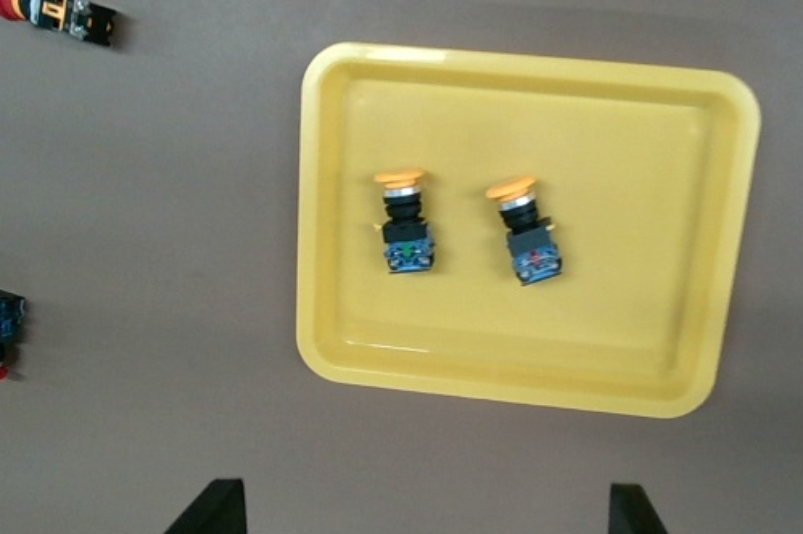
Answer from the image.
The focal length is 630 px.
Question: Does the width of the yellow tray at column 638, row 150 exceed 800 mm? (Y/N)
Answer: N

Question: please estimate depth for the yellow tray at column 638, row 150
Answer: The camera is 479 mm from the yellow tray at column 638, row 150.

